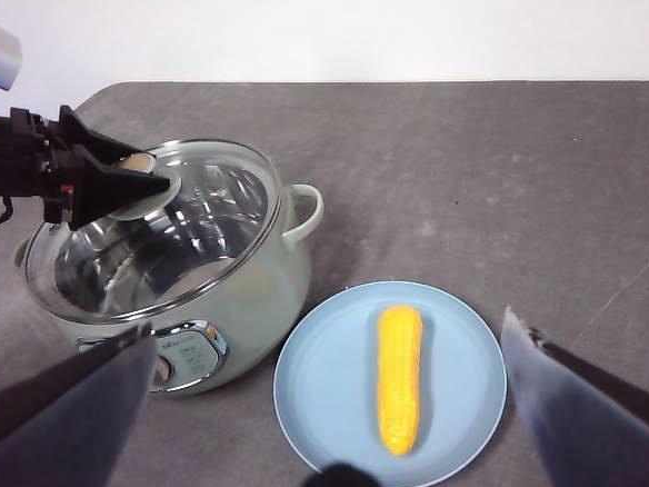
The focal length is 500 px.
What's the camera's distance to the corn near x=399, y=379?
Somewhere near 16.2 in.
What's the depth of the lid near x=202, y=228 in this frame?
It's 22.8 in away.
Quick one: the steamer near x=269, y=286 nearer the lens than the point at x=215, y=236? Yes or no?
Yes.
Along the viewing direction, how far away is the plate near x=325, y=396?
It's 17.7 in away.
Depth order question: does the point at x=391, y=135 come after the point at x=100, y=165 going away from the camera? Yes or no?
Yes.
